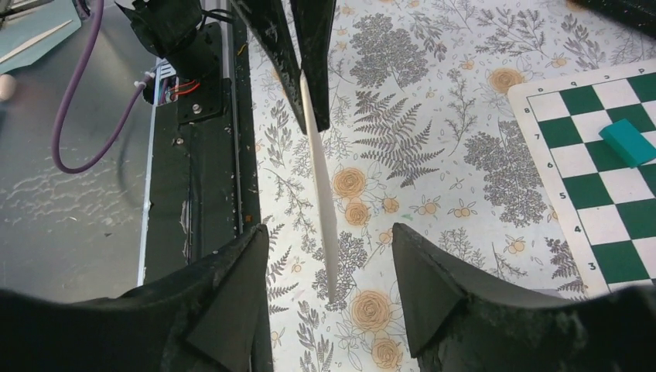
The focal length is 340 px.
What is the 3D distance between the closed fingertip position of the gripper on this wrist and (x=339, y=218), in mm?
239

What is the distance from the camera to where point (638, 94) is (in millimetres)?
377

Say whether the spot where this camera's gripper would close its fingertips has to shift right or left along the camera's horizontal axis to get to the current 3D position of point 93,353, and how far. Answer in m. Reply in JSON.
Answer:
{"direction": "left", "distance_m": 0.033}

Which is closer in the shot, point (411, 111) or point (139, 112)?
point (411, 111)

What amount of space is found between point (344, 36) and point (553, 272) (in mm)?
410

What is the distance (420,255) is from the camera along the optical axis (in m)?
0.103

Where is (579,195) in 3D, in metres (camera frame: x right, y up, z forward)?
(0.259, -0.006, 0.345)

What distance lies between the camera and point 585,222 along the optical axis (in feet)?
1.093

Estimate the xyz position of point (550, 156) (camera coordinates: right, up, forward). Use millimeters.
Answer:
(243, 37, 368)

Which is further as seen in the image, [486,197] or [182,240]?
[182,240]

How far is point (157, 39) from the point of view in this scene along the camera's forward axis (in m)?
0.423

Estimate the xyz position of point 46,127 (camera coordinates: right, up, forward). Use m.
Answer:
(-0.475, 0.104, 0.551)

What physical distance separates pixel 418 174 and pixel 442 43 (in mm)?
206

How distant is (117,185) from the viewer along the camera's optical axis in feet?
1.538

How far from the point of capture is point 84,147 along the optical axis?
0.514 metres

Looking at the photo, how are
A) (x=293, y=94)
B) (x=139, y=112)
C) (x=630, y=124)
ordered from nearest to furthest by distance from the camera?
(x=293, y=94)
(x=630, y=124)
(x=139, y=112)

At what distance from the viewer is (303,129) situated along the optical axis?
0.489 feet

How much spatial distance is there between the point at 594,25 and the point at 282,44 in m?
0.500

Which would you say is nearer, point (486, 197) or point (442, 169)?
point (486, 197)

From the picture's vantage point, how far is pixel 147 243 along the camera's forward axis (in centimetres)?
41.9

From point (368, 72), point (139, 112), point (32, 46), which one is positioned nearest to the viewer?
point (368, 72)

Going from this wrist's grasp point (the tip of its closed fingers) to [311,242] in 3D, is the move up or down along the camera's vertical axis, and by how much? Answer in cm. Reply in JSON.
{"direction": "down", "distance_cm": 4.2}

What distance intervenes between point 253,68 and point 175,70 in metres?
0.117

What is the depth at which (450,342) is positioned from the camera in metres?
0.076

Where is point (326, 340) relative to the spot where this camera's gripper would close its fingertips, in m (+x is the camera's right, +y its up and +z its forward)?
(-0.004, -0.134, 0.188)

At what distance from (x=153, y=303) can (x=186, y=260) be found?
369 mm

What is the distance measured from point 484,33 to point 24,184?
71.2cm
